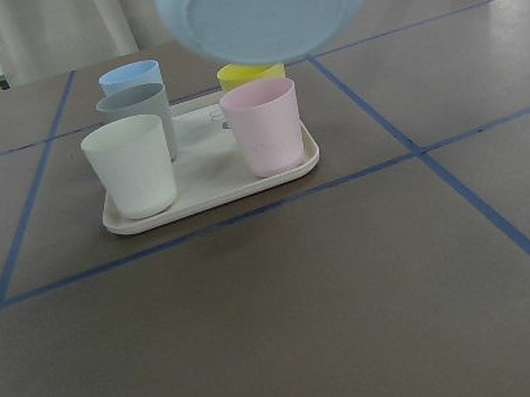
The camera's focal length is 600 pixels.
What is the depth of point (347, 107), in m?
0.735
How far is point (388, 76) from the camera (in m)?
0.801
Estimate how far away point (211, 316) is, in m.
0.433
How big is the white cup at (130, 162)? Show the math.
Physical span ≈ 10.0 cm
Opposite edges: (117, 122), (148, 215)
Span in the image = √((148 − 117)² + (215 − 122)²) = 98 px
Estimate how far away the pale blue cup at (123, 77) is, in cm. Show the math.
Physical span ≈ 8.0 cm
Opposite edges: (99, 83), (159, 70)
Span in the image = √((159 − 99)² + (83 − 70)²) = 61 px
Distance = focal length × physical span / span in the image = 600 × 8.0 / 61 = 78.7 cm
